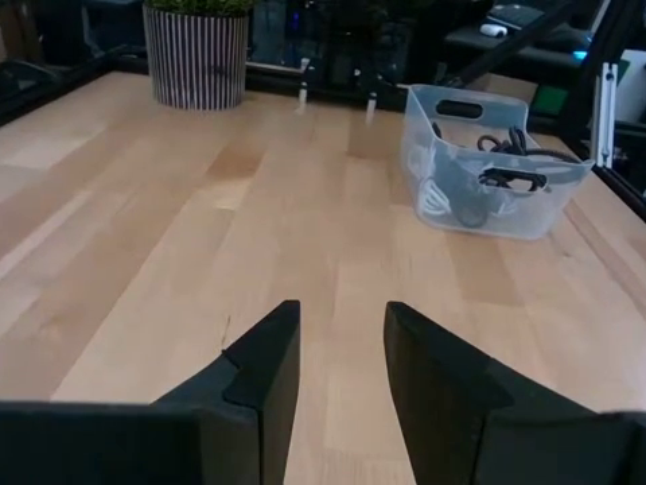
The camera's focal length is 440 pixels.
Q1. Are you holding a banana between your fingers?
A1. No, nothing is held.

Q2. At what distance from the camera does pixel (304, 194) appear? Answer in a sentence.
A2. It's roughly 43.5 cm from the lens.

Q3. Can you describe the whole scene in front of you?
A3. I see a light wooden tabletop with my two black gripper fingers in the foreground. Toward the back there is a leafy plant in a striped pot on the left and a translucent plastic container with cables in it on the right. Behind the table, the background is dark and cluttered.

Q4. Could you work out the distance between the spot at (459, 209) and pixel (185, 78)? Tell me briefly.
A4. Straight line: 39.1 cm.

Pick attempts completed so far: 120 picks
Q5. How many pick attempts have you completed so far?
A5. 120 picks

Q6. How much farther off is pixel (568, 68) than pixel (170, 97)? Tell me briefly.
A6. Roughly 35.4 cm farther from the camera.

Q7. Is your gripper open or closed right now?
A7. My gripper is open, with a gap between its two fingers.

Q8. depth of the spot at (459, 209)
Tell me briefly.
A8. Maybe 40.4 cm.

